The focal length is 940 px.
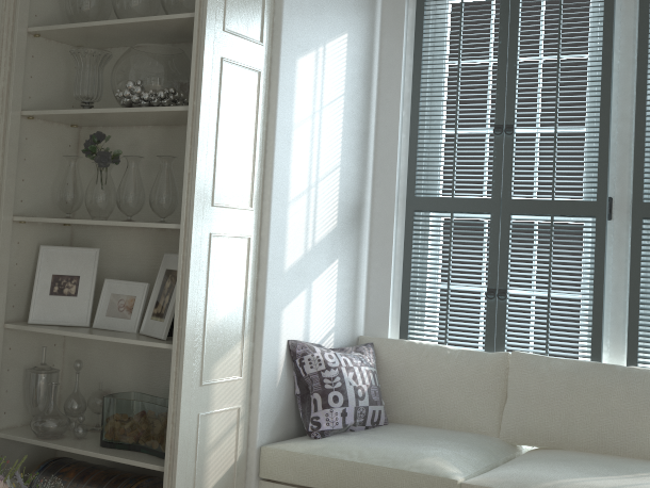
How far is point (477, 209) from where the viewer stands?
3.89 meters

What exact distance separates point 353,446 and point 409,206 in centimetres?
112

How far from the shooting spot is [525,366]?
145 inches

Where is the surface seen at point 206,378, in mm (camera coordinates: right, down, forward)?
(-403, 456, 3264)

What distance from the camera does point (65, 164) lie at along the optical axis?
3.90 m

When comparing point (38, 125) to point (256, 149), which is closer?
point (256, 149)

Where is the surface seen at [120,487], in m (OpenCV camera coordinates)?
(-0.71, 0.84, 3.37)

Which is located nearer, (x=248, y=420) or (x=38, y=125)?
(x=248, y=420)

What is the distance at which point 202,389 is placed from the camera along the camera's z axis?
3.25m

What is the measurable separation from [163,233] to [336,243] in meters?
0.70

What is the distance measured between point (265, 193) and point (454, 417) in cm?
116

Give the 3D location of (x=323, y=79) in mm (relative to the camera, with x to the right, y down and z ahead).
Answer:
(-6, -660, 3756)

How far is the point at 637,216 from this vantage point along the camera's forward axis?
3.56 metres

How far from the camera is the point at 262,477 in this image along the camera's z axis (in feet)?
11.4

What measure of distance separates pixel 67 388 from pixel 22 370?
0.23 meters

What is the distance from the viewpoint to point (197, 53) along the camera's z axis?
3178 mm

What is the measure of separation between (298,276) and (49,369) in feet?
3.38

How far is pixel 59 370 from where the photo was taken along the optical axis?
3.76 meters

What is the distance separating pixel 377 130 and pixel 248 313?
1.15 meters

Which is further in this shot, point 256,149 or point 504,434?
point 504,434

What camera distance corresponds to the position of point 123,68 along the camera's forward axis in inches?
134
